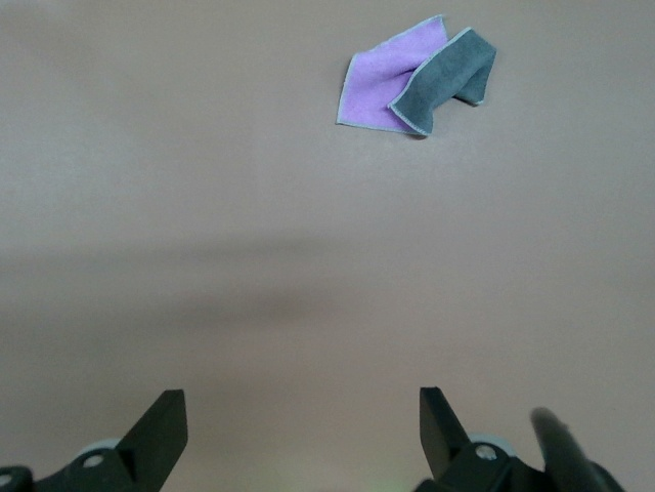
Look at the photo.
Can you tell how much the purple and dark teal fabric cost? No, the photo can't show that
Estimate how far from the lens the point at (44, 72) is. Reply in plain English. It's roughly 23.1 in from the lens.
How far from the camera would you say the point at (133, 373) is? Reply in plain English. Depth: 25.8 in.
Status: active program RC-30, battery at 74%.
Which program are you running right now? I am running program RC-30.
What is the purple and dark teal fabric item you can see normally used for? Wiping or cleaning
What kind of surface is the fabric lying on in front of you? It is lying on a plain, smooth, beige-grey surface.
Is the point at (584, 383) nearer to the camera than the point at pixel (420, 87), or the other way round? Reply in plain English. Should be the point at pixel (420, 87).
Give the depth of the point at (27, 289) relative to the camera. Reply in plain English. It's 25.1 in away.
